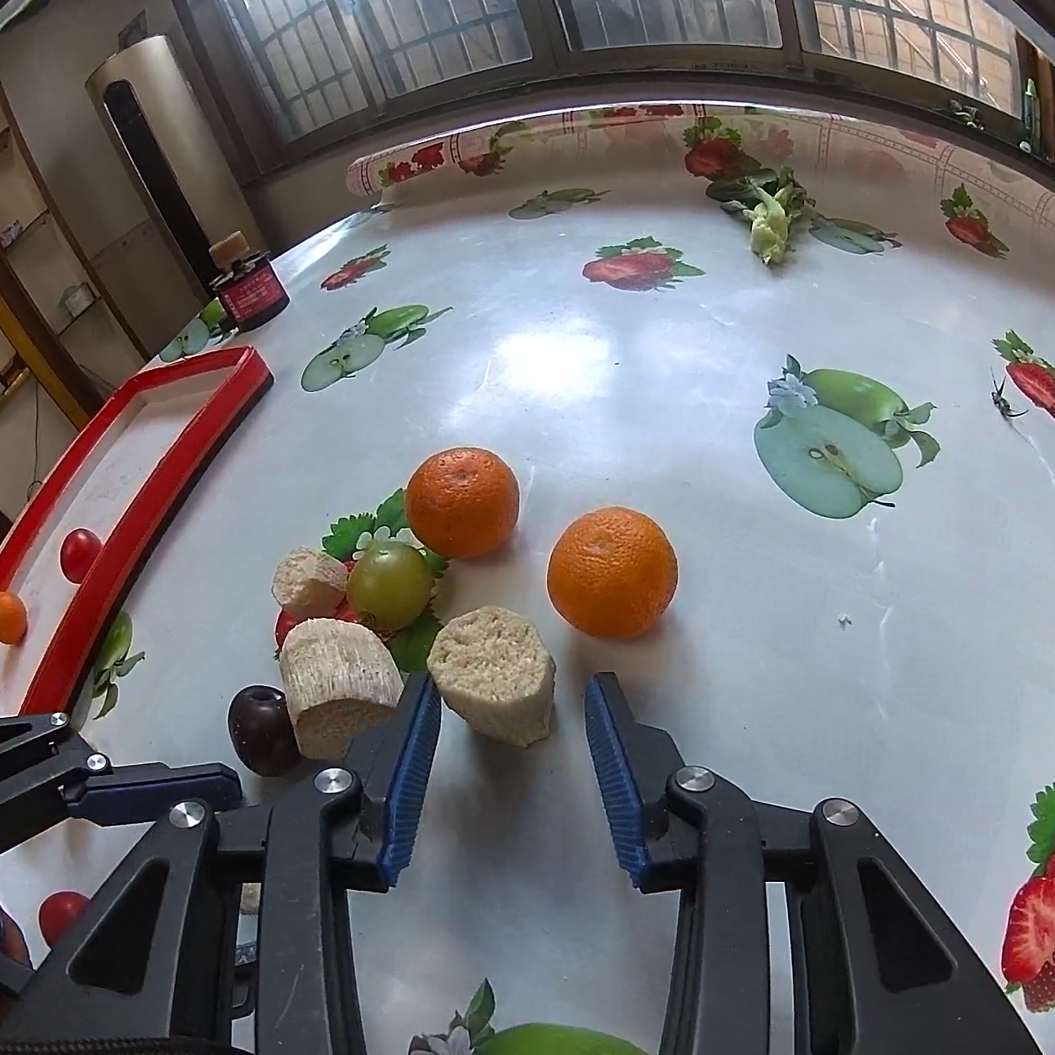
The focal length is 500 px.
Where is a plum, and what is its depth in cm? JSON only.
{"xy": [262, 736], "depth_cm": 12.4}
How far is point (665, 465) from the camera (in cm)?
17.1
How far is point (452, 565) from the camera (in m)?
0.168
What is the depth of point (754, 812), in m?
0.067
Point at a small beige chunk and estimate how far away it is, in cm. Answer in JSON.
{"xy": [489, 662], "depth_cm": 11.0}
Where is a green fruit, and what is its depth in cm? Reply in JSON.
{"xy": [821, 456], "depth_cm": 15.6}
